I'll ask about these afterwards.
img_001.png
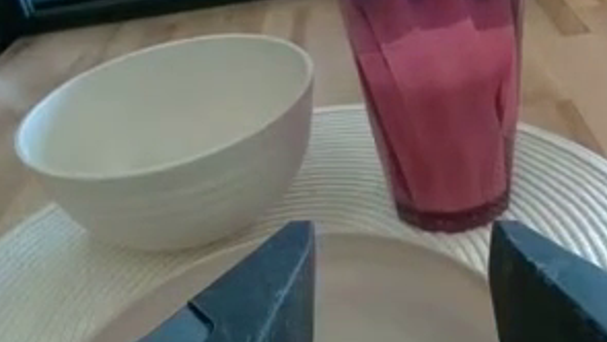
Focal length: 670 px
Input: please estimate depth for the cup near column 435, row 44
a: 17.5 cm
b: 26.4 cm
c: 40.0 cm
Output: b
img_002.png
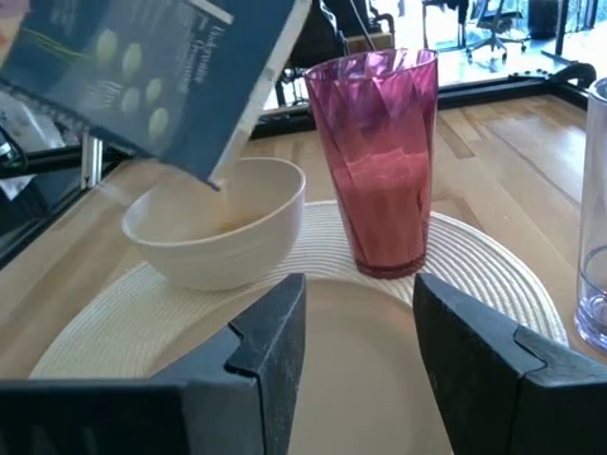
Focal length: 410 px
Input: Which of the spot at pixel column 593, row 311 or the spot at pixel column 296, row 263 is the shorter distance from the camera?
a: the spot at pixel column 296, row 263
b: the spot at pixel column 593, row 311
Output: b
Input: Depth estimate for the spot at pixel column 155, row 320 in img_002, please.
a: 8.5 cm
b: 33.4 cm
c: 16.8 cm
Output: b
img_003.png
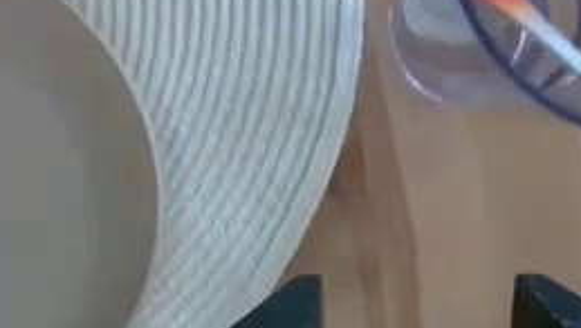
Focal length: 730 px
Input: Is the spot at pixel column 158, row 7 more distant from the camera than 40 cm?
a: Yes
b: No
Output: b
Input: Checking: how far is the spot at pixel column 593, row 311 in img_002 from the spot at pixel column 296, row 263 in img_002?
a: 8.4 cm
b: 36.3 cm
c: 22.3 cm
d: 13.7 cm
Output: c
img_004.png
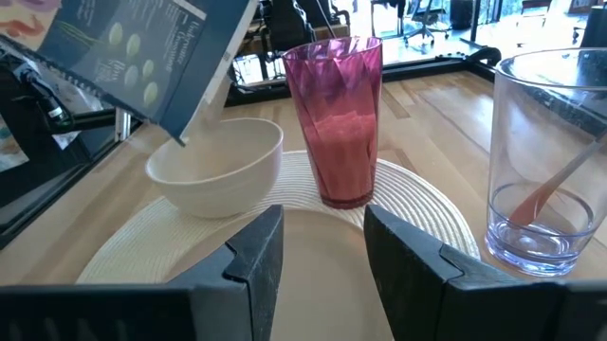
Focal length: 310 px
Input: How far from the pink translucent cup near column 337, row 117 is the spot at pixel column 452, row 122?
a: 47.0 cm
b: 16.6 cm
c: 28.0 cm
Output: c
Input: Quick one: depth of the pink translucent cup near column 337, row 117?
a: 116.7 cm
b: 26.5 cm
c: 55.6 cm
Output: b
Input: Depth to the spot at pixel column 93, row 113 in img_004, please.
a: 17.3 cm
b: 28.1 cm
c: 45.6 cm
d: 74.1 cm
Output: d
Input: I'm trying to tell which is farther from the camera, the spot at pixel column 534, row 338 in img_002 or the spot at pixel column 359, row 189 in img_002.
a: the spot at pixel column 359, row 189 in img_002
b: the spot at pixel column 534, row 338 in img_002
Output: a
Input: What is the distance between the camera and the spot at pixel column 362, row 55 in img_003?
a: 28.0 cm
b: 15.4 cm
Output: a
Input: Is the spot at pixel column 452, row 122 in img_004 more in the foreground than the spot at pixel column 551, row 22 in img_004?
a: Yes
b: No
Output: a
